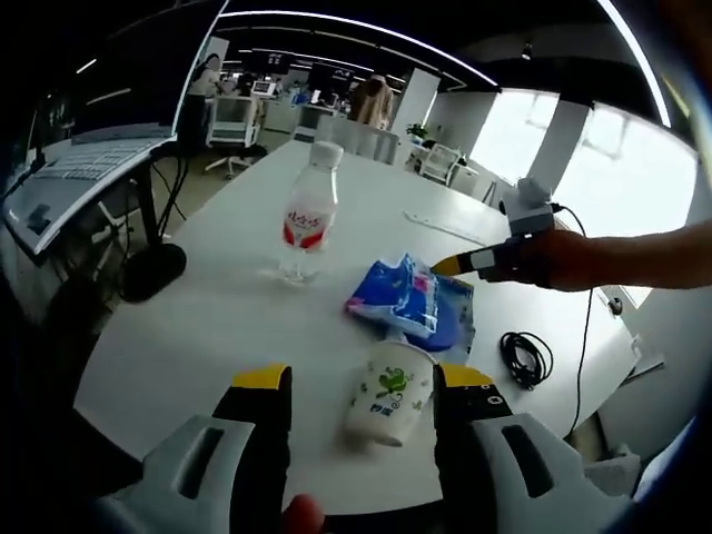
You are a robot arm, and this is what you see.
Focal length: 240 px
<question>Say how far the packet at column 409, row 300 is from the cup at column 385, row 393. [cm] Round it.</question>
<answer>approx 14 centimeters</answer>
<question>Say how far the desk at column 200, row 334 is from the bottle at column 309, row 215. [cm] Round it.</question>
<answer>approx 17 centimeters</answer>
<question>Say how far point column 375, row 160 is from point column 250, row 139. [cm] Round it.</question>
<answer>approx 185 centimeters</answer>
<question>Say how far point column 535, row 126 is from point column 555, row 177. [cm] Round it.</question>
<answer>approx 108 centimeters</answer>
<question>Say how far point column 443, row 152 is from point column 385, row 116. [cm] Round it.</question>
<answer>approx 108 centimeters</answer>
